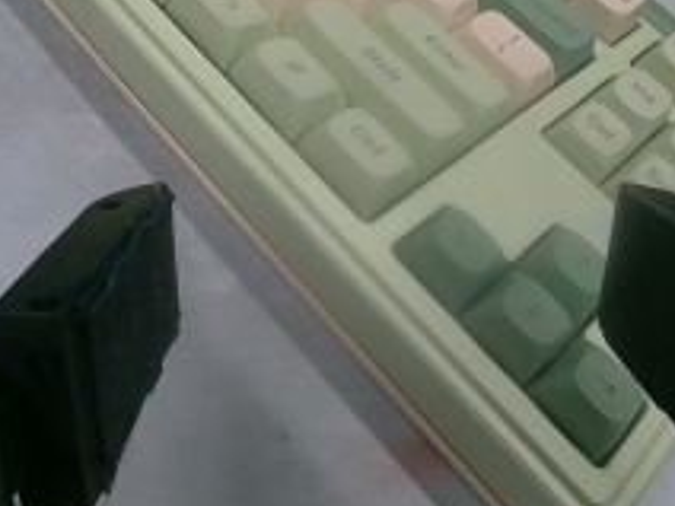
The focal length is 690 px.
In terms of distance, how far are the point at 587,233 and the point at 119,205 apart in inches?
4.36

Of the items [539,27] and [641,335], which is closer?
[641,335]

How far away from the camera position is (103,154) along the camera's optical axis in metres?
0.157

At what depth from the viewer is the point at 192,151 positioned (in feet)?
0.510

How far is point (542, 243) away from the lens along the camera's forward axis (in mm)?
151

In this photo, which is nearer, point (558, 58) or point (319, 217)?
point (319, 217)

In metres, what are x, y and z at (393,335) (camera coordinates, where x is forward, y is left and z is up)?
(0.138, -0.011, -0.016)

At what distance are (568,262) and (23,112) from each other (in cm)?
12.5

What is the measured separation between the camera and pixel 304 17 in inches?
6.23

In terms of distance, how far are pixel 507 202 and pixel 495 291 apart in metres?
0.028

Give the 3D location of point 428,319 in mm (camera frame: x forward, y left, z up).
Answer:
(137, -18, -13)

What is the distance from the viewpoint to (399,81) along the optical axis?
15.7 centimetres

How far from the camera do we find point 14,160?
0.149 m

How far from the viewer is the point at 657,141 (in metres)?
0.176

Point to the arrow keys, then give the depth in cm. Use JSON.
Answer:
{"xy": [523, 297], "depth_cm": 13.7}

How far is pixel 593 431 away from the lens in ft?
0.431

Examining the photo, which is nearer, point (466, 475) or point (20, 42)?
point (466, 475)

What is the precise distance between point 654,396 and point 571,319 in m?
0.054
